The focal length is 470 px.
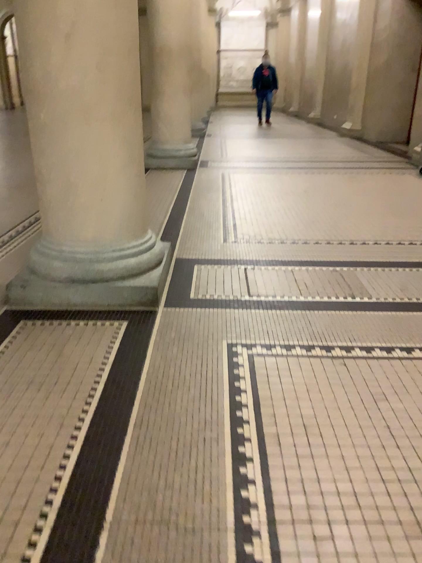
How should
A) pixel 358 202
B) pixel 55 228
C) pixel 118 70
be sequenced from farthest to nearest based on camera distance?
pixel 358 202, pixel 55 228, pixel 118 70

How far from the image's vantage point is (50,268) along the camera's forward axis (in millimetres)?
2256

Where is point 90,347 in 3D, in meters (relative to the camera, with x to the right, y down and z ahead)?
(-0.49, 0.29, 1.89)

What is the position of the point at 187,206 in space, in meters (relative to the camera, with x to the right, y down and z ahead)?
(-0.20, -0.60, 4.09)

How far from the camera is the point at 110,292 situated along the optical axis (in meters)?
2.21

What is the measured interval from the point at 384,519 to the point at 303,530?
0.68ft

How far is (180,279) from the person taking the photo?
2.58 m

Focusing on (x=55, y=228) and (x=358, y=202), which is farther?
(x=358, y=202)

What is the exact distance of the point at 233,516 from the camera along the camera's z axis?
116cm

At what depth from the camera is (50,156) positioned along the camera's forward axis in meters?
2.11

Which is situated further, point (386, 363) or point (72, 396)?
point (386, 363)

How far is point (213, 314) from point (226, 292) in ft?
0.85

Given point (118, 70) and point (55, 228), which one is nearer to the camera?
point (118, 70)

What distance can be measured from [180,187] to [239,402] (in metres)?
3.43

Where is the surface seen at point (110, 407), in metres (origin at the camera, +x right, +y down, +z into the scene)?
(-0.33, 0.44, 1.55)

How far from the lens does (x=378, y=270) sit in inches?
107

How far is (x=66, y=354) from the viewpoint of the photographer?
1.85 meters

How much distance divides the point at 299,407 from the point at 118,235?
122cm

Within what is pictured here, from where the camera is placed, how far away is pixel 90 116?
6.67 ft

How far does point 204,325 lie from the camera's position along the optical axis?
2.08 metres

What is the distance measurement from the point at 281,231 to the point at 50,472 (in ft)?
8.45

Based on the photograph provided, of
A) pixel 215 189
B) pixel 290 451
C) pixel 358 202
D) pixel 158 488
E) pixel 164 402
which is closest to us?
pixel 158 488

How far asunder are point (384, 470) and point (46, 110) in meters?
1.88
